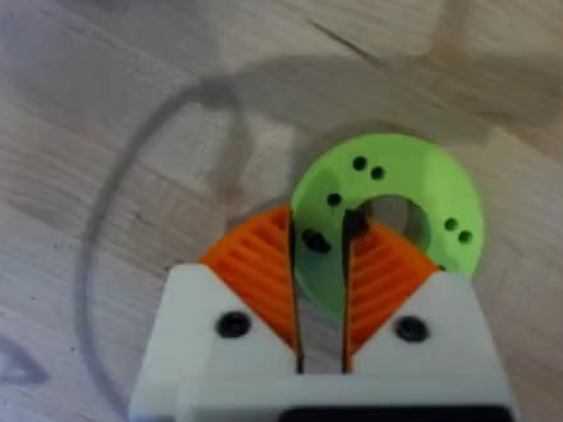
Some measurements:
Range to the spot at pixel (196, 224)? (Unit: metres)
0.221
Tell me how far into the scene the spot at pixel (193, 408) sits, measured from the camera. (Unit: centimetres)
10.9
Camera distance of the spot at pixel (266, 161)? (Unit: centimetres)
21.5
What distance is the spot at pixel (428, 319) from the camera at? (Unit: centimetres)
13.3
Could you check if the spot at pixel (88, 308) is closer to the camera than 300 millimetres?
yes
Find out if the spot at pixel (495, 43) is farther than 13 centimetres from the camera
yes
